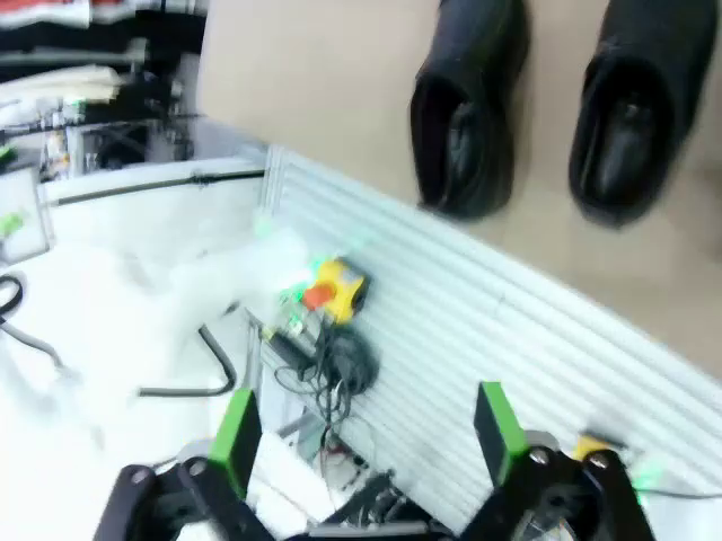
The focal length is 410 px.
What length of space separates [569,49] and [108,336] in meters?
0.669

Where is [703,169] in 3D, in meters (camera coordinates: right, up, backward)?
(0.268, 0.084, -0.232)

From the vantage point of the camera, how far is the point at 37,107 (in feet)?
5.840

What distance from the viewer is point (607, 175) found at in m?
0.226

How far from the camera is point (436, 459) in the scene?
69.7 cm

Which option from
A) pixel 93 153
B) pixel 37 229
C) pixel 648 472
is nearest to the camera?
pixel 648 472

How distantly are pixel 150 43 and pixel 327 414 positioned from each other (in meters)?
1.607

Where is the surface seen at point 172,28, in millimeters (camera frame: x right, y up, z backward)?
(-812, 1069, -1408)

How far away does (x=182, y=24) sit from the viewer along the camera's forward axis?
143.7 centimetres

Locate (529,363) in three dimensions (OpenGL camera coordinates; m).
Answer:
(0.235, -0.121, -0.530)

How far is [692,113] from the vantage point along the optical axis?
0.185m

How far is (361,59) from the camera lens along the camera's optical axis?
0.421 m

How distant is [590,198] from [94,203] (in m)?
0.906

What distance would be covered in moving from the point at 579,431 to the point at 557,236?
32.8 cm

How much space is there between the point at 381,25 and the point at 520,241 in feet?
0.901

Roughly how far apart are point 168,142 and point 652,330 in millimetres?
2912

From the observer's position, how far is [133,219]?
82.5cm

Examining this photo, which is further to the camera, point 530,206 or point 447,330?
point 447,330

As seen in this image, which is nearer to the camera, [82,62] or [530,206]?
[530,206]

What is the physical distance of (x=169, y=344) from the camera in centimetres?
56.0

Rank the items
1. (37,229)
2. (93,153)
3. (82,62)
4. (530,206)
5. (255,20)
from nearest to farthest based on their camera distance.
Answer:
(530,206)
(255,20)
(37,229)
(82,62)
(93,153)

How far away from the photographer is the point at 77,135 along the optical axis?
6.816ft

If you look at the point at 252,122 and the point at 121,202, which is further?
the point at 121,202
